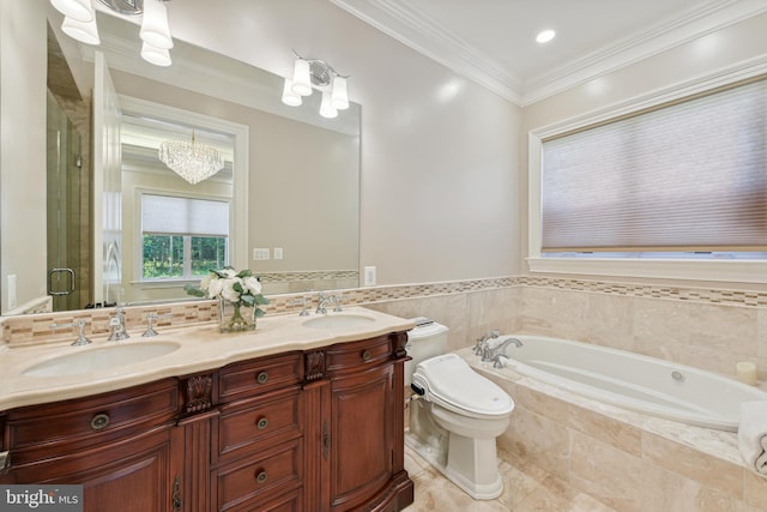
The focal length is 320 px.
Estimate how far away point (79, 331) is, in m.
1.123
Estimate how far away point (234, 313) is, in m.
1.318
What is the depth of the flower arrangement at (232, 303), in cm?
130.7
